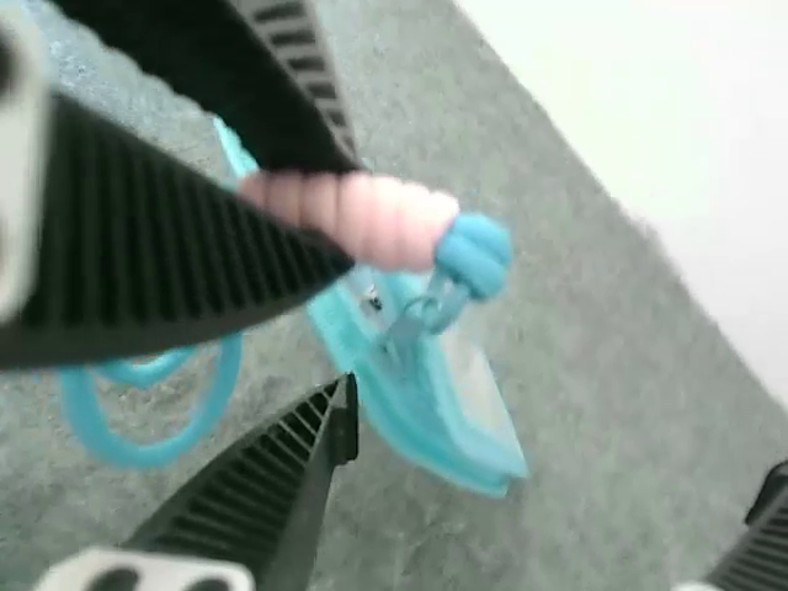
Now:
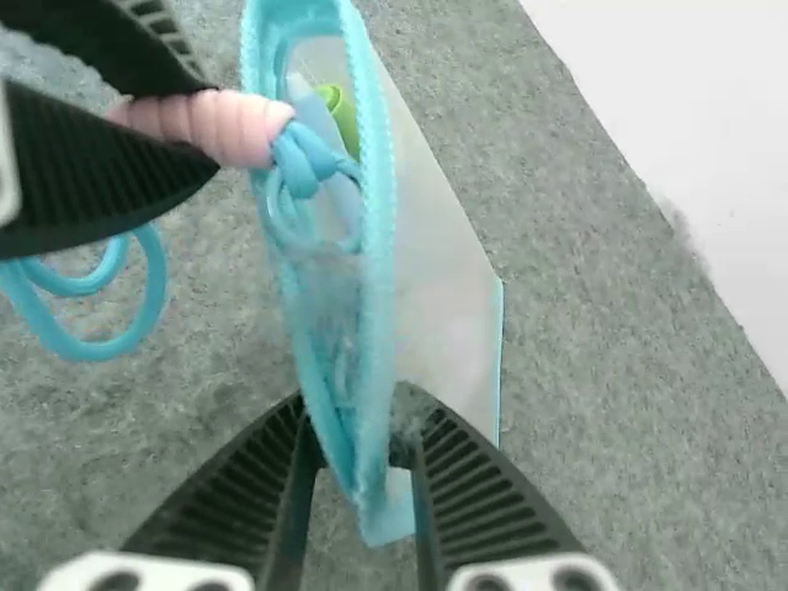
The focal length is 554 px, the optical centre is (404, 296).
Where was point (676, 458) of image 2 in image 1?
[668, 442]
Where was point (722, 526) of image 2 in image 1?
[714, 500]
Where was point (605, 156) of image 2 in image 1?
[582, 182]
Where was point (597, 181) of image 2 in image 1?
[577, 202]
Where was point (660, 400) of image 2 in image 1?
[648, 390]
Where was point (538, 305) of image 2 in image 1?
[533, 308]
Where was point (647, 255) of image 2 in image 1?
[626, 265]
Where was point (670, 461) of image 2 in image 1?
[662, 443]
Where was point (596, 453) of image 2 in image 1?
[595, 436]
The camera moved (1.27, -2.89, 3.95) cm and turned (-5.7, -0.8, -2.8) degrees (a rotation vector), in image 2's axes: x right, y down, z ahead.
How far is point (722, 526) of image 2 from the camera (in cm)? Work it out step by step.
Same point in image 1: (714, 500)
Lens distortion: small
With the camera's turn undone = (714, 500) rotated by (5.7, 0.8, 2.8) degrees = (705, 455)
Shift in y = 455 - 526 = -71 px
Pixels from centre = 455 - 296 = 159 px
Depth = (focal length * move down - pixels from centre * move ahead) / shift = (554 * (-2.89) - 159 * 3.95) / (-71) = (-1601.06 - 628.05) / (-71) = -2229.11 / (-71) = 31.4 cm
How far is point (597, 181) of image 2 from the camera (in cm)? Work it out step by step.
Same point in image 1: (577, 202)
Lens distortion: small
With the camera's turn undone = (577, 202) rotated by (5.7, 0.8, 2.8) degrees = (595, 153)
Shift in y = 153 - 181 = -28 px
Pixels from centre = 153 - 296 = -143 px
Depth = (focal length * move down - pixels from centre * move ahead) / shift = (554 * (-2.89) - (-143) * 3.95) / (-28) = (-1601.06 - (-564.85)) / (-28) = -1036.21 / (-28) = 37.0 cm
